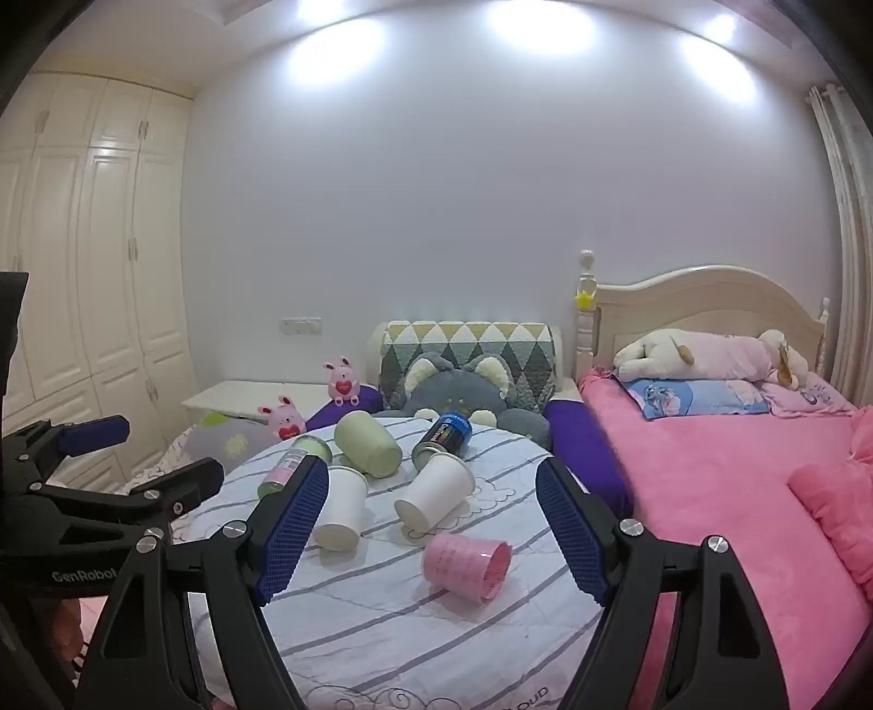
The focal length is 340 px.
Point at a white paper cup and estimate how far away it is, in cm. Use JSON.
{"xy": [443, 481], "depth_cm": 37.5}
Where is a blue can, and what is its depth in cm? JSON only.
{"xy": [450, 432], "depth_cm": 48.7}
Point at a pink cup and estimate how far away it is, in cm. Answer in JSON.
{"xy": [471, 568], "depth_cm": 25.1}
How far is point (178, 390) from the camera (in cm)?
164.6
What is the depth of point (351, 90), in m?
1.095
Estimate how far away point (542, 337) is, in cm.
118.8
